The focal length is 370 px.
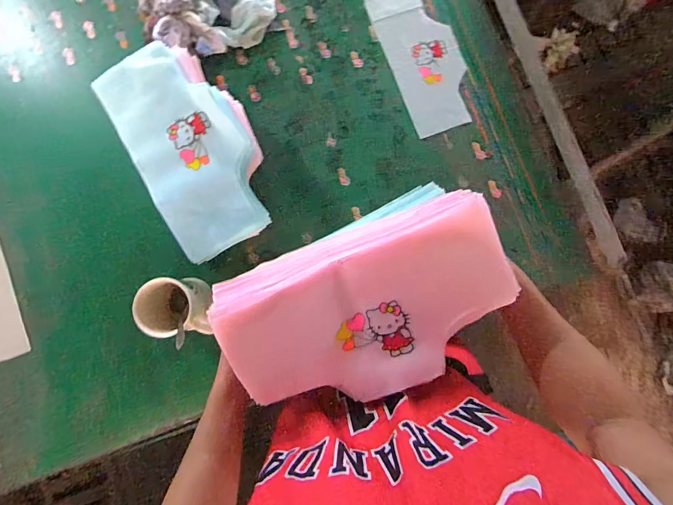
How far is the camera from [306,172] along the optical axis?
67.4cm

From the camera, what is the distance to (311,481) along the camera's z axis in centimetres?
31.4

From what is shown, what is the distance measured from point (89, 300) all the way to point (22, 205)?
206 millimetres

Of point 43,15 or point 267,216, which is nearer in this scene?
point 267,216

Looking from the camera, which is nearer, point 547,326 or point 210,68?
point 547,326

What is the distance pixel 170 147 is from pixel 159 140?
0.77 inches

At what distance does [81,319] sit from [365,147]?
59.6 cm

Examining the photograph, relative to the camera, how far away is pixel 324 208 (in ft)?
2.198

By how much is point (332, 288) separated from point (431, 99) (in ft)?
1.503

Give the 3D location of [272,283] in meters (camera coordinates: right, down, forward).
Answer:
(-0.074, 0.036, 0.429)

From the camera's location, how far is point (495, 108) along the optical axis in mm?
688

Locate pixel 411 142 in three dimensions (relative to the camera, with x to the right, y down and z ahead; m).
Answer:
(0.139, -0.202, 0.679)

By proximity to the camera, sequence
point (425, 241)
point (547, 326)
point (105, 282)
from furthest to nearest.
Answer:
point (105, 282), point (547, 326), point (425, 241)

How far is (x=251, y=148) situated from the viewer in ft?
1.922

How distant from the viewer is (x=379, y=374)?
430 mm

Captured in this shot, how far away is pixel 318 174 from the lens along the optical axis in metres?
0.674

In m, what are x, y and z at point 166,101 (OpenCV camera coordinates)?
(-0.260, -0.231, 0.564)

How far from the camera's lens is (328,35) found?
69.3 cm

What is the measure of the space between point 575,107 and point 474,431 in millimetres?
1682

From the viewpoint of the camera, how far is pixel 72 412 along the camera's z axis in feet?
2.070

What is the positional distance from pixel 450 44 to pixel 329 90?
0.799 feet

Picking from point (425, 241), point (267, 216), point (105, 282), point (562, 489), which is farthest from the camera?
point (105, 282)

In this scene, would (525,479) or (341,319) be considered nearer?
(525,479)
